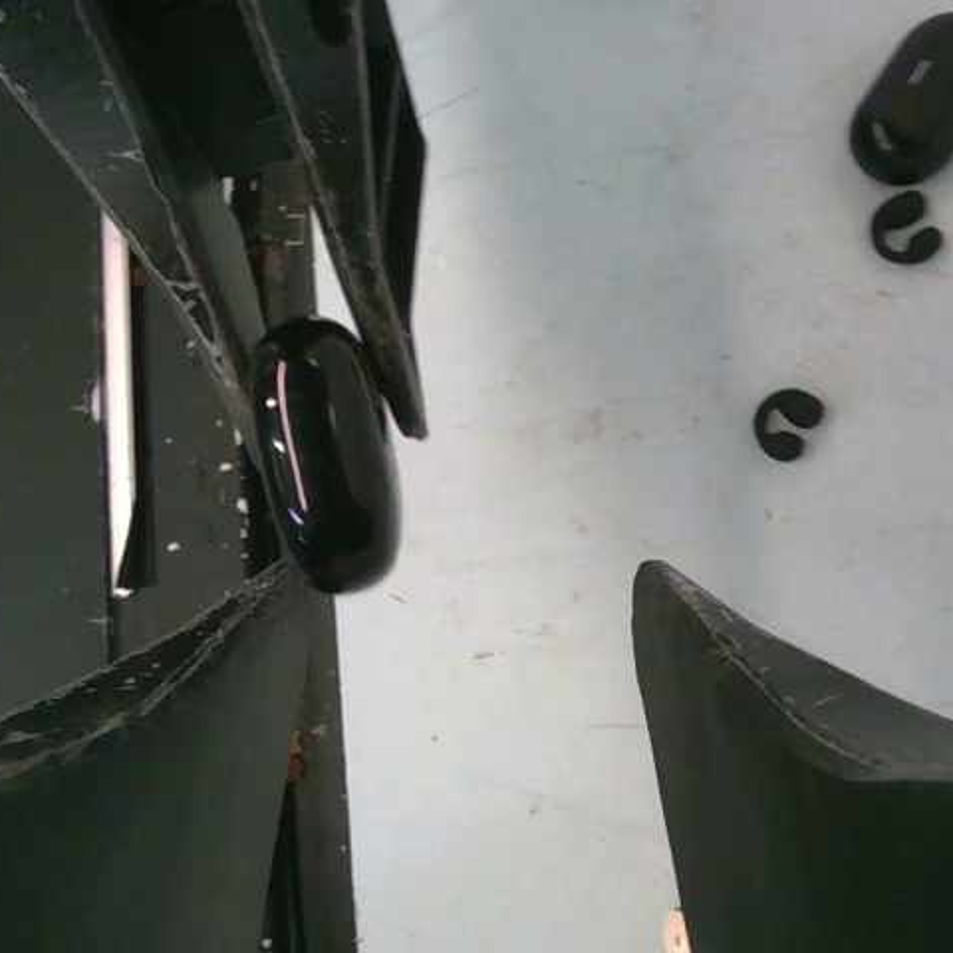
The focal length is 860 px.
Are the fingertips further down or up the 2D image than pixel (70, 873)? up
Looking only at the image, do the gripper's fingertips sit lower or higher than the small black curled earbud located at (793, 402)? lower
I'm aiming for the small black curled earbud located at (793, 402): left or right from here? right
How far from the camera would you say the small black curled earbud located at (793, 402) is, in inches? 12.2
